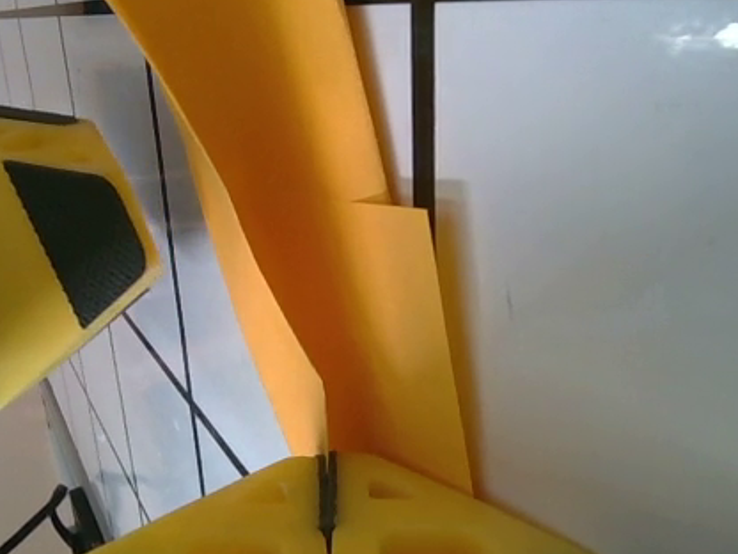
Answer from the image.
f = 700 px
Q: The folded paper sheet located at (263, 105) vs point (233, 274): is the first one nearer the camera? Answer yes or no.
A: Yes.
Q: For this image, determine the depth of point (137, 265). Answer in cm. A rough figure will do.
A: 10 cm.
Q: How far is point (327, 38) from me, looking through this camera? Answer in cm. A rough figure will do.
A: 8 cm.
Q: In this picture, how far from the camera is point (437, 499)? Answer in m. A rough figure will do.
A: 0.08 m.
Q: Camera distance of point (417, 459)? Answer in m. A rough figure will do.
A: 0.09 m.
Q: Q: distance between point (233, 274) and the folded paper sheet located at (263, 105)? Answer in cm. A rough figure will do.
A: 4 cm.
